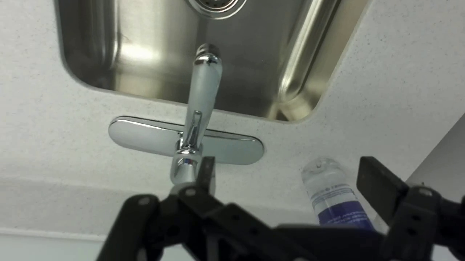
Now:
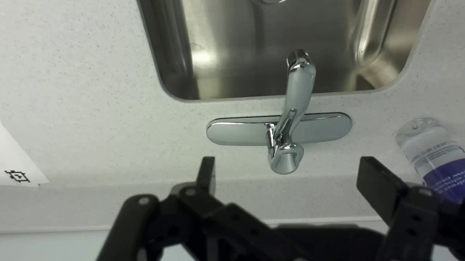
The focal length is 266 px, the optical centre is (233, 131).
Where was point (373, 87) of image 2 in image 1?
[287, 119]
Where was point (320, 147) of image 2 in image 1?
[231, 170]
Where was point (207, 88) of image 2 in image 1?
[126, 84]
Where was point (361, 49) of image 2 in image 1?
[284, 85]
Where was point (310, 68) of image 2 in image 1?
[217, 65]
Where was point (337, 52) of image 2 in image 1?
[264, 82]
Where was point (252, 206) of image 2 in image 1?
hidden
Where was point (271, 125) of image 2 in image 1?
[182, 134]
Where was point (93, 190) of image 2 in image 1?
out of view
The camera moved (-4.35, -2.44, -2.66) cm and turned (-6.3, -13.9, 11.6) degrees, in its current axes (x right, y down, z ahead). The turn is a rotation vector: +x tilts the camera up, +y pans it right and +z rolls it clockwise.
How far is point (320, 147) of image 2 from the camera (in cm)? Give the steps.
Same point in image 1: (231, 170)
Lens distortion: small
Without the rotation = (231, 170) rotated by (6.3, 13.9, -11.6) degrees = (301, 134)
Disparity in x = 301 - 320 = -19 px
Pixels from centre = 301 - 233 = 68 px
Depth = (focal length * move right - pixels from centre * move ahead) / disparity = (266 * (-4.35) - 68 * (-2.66)) / (-19) = (-1157.1 - (-180.88)) / (-19) = -976.22 / (-19) = 51.4 cm
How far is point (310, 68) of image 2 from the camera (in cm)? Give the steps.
Same point in image 1: (217, 65)
Lens distortion: small
Without the rotation = (217, 65) rotated by (6.3, 13.9, -11.6) degrees = (266, 30)
Disparity in x = 266 - 310 = -44 px
Pixels from centre = 266 - 233 = 33 px
Depth = (focal length * move right - pixels from centre * move ahead) / disparity = (266 * (-4.35) - 33 * (-2.66)) / (-44) = (-1157.1 - (-87.78)) / (-44) = -1069.32 / (-44) = 24.3 cm
